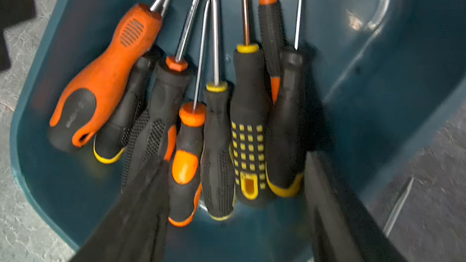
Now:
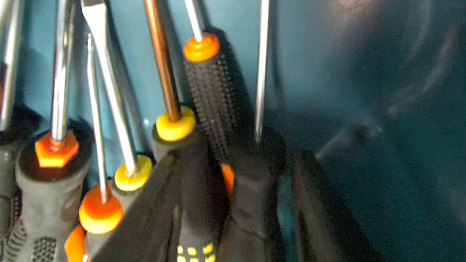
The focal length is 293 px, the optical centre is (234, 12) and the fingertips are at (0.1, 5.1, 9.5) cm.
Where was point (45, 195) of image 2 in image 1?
[168, 85]
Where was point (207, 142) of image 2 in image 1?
[264, 61]
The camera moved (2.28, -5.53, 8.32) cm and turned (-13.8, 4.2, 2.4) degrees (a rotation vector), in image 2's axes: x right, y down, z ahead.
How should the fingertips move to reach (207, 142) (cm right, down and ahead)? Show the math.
Same point in image 1: (264, 61)
Lens distortion: small
Without the rotation = (264, 61) rotated by (13.8, -4.2, -2.4) degrees = (243, -11)
Disparity in y = -11 - 142 = -153 px
Pixels from centre = -11 - 12 = -23 px
Depth = (focal length * move down - pixels from centre * move ahead) / disparity = (293 * (-5.53) - (-23) * 8.32) / (-153) = (-1620.29 - (-191.36)) / (-153) = -1428.93 / (-153) = 9.3 cm
Right of the camera ~ -0.9 cm
Down from the camera ~ 3.9 cm
Offset = (right, down, depth) - fingertips = (-0.9, 3.9, 9.3) - (0.1, 5.1, 9.5) = (-1.0, -1.2, -0.2) cm
Between the fingers? maybe
